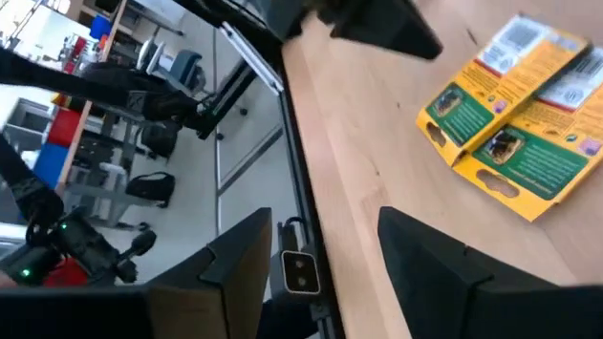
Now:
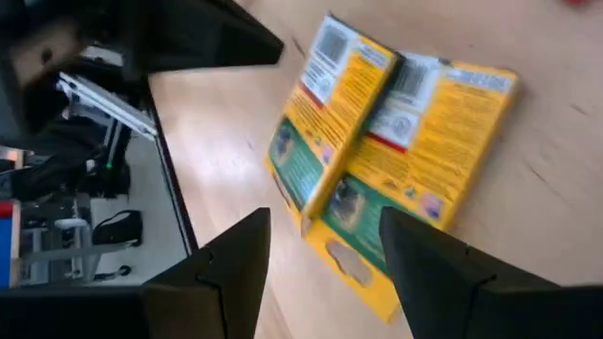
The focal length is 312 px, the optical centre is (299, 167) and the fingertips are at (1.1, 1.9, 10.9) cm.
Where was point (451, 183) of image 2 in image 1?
out of view
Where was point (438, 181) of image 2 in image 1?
[602, 132]
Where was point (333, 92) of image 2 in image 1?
[516, 66]
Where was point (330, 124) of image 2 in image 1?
[508, 87]
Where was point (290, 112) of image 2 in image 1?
[461, 80]
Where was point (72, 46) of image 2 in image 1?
out of view
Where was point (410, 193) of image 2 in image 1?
[571, 139]
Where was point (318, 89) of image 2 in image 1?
[498, 64]
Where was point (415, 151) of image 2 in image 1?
[583, 112]
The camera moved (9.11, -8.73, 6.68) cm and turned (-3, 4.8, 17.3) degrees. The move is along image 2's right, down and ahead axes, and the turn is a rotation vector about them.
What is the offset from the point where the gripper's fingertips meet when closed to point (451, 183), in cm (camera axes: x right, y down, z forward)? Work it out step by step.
Same point in image 1: out of view, so can't triangulate
Estimated depth ≈ 12.5 cm
Right of the camera = (x − centre x) × depth / focal length = (451 − 299) × 12.5 / 312 = 6.1 cm
Down from the camera = (y − centre y) × depth / focal length = (183 − 167) × 12.5 / 312 = 0.6 cm
Offset = (right, down, depth) − fingertips = (6.1, 0.6, 12.5) − (1.1, 1.9, 10.9) = (5.0, -1.3, 1.6) cm
Would the fingertips close on that exact spot? no
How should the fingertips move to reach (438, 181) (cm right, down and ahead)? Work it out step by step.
Same point in image 1: (602, 132)
Lens distortion: small
Corrected for the turn = (602, 132) rotated by (3, -4.8, -17.3) degrees = (535, 39)
Disparity in y = 39 − 181 = -142 px
Pixels from centre = 39 − 167 = -128 px
Depth = (focal length × move down − pixels from centre × move ahead) / disparity = (312 × (-8.73) − (-128) × 6.68) / (-142) = (-2723.76 − (-855.04)) / (-142) = -1868.72 / (-142) = 13.2 cm
Right of the camera = (x − centre x) × depth / focal length = (438 − 299) × 13.2 / 312 = 5.9 cm
Down from the camera = (y − centre y) × depth / focal length = (181 − 167) × 13.2 / 312 = 0.6 cm
Offset = (right, down, depth) − fingertips = (5.9, 0.6, 13.2) − (1.1, 1.9, 10.9) = (4.8, -1.3, 2.3) cm
Would the fingertips close on that exact spot? no
